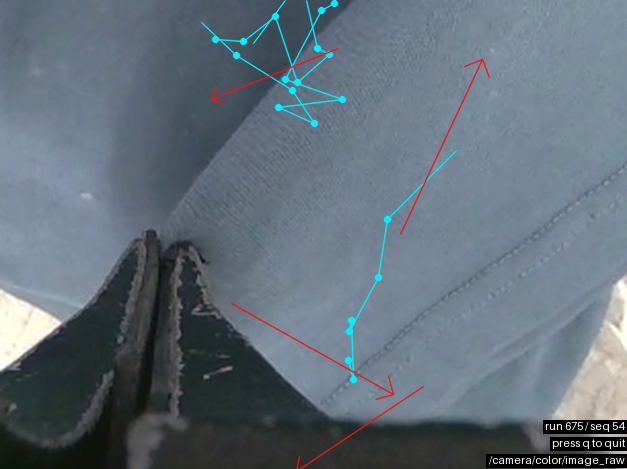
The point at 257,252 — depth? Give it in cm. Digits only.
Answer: 17.3
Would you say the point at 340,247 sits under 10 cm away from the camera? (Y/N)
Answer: N.
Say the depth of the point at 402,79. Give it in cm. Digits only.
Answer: 17.1
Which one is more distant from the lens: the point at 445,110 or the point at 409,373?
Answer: point at 409,373
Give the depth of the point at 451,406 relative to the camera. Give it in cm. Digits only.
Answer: 24.3
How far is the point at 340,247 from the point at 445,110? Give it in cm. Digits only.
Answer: 3.9
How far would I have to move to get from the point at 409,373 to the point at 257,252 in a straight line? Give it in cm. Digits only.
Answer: 7.3
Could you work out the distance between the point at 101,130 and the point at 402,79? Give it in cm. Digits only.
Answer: 7.6
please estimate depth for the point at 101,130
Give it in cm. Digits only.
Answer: 19.6
